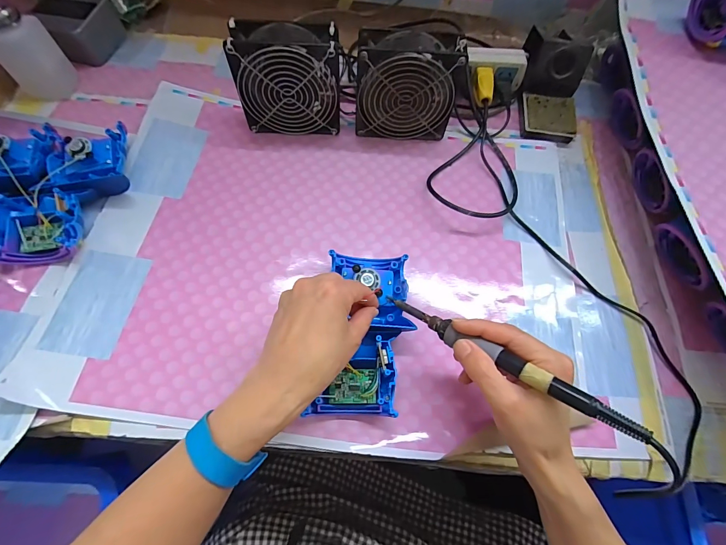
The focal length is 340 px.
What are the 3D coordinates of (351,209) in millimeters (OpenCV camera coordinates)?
(-14, -76, 416)

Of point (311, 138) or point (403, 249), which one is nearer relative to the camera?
point (403, 249)

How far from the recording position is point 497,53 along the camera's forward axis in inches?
18.80

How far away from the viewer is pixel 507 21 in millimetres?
547

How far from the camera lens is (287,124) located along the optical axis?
0.44 m

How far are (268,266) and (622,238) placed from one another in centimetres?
42.5

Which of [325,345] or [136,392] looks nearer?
[325,345]

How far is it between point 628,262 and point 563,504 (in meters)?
0.29

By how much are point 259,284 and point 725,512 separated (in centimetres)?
81.1

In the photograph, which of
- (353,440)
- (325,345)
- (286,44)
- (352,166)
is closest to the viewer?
(325,345)

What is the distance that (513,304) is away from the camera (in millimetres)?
378

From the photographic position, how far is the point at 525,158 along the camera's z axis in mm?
457

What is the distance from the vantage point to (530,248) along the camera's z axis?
40.6 cm

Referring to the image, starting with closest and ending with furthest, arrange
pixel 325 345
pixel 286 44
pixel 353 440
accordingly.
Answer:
pixel 325 345 < pixel 353 440 < pixel 286 44

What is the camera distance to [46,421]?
0.31 metres

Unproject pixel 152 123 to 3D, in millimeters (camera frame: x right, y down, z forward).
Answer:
(-273, -193, 444)

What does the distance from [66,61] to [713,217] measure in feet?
2.59

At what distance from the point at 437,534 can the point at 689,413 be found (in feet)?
1.17

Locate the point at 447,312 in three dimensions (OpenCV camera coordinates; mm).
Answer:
(91, 43, 367)

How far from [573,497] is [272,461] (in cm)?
41.6

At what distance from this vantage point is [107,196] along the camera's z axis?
15.71 inches

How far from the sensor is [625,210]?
0.44 m
